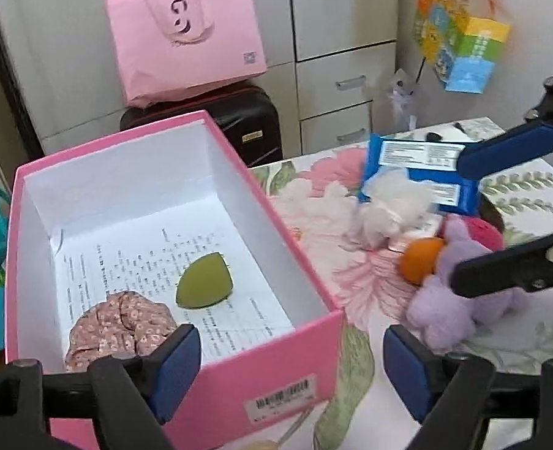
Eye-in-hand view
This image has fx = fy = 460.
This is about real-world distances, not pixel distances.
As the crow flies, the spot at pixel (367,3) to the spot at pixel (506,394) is 50.0 inches.
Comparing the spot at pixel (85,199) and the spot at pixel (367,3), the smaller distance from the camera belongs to the spot at pixel (85,199).
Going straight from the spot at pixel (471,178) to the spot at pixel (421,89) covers 45.1 inches.
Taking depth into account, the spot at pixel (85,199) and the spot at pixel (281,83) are 34.2 inches apart.
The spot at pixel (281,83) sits 47.7 inches from the camera.
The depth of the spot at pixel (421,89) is 49.4 inches.
